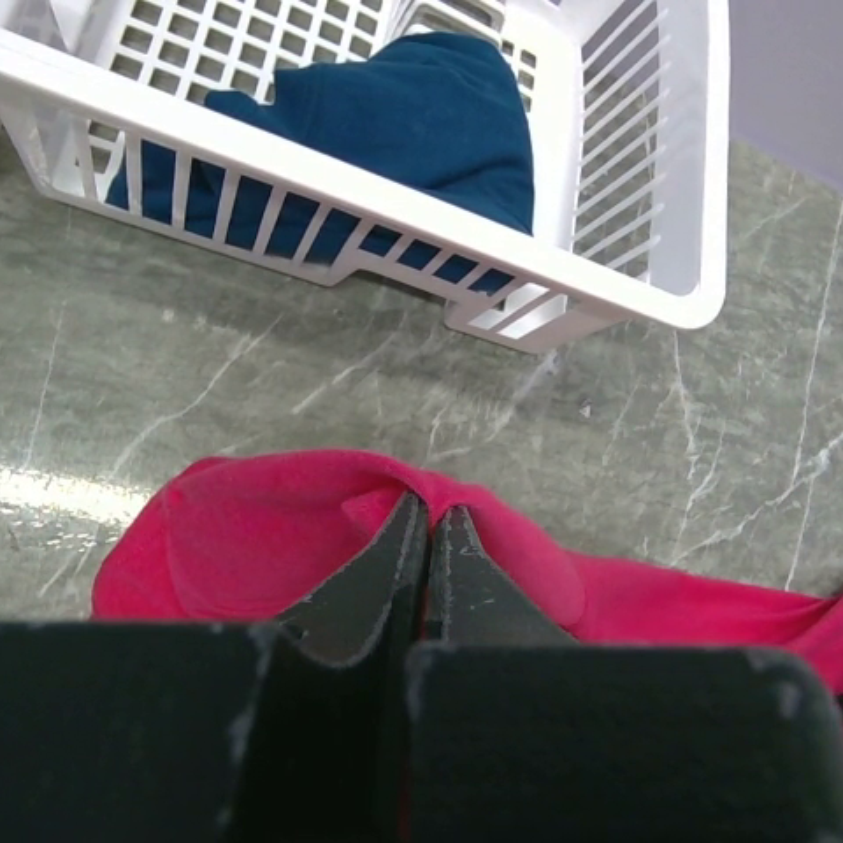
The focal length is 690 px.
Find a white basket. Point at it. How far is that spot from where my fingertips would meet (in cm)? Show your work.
Where the fingertips would meet: at (437, 508), depth: about 14.9 cm
White basket: at (620, 78), depth: about 45.1 cm
Ahead = object depth - fingertip depth = 45.1 - 14.9 = 30.2 cm
Right of the fingertips: about 10.9 cm
Down from the fingertips: about -24.7 cm
Distance = sqrt(ahead^2 + right^2 + down^2) = sqrt(30.2^2 + 10.9^2 + (-24.7)^2) = 40.5 cm
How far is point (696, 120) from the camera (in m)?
0.374
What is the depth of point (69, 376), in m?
0.341
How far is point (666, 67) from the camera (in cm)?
40.8
